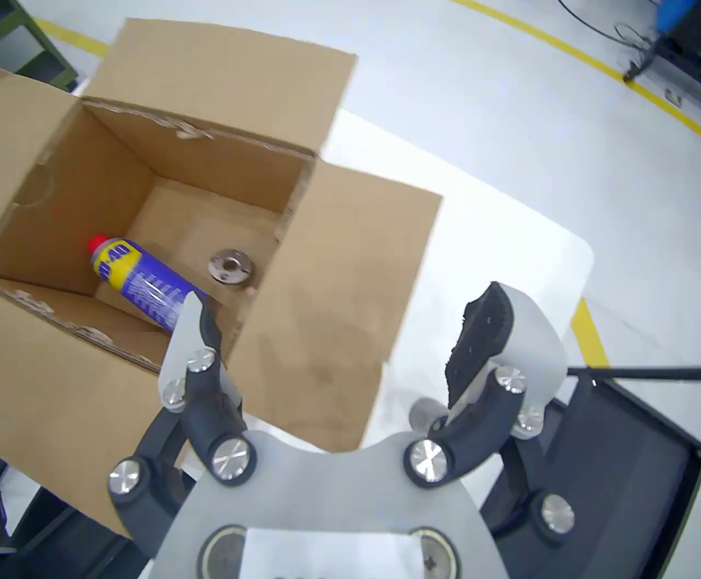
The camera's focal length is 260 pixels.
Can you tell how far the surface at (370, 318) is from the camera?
Approximately 20.9 centimeters.
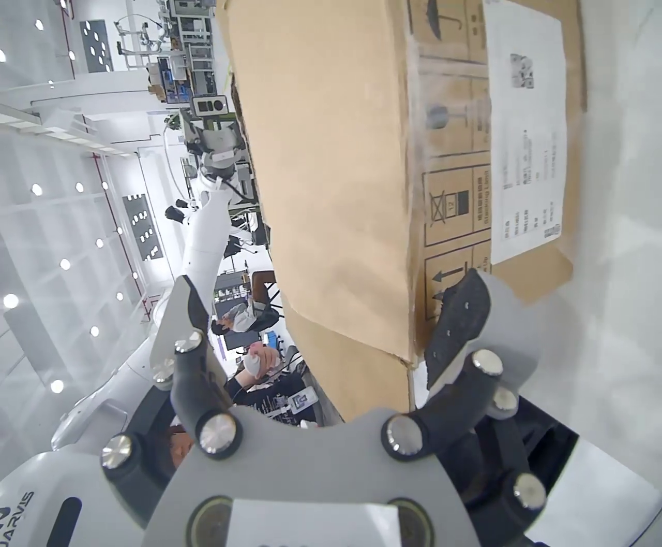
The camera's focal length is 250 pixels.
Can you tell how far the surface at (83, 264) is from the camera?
Approximately 487.5 centimeters.
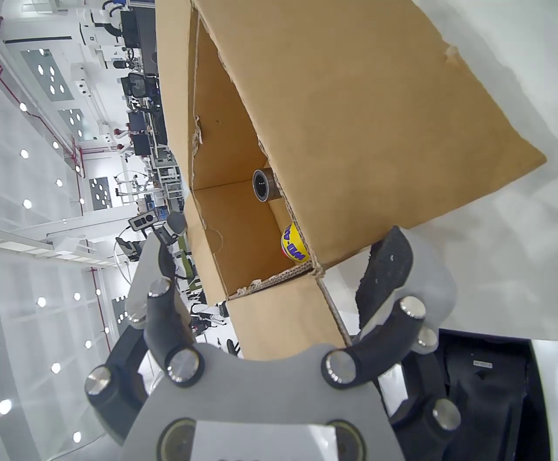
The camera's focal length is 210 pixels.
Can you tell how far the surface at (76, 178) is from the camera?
Approximately 606.3 centimeters.
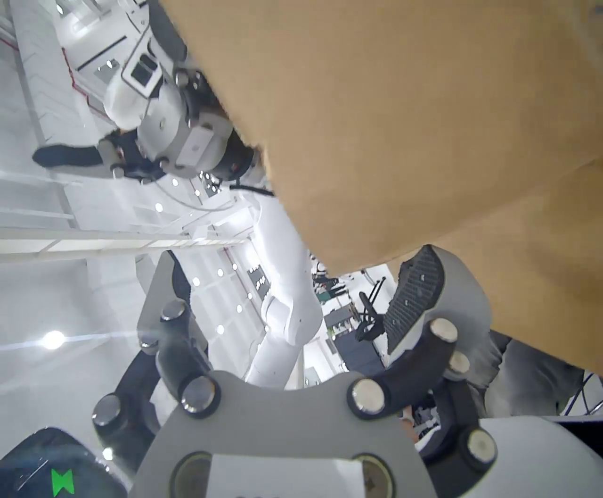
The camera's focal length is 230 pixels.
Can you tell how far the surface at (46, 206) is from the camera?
Approximately 335.3 centimeters.
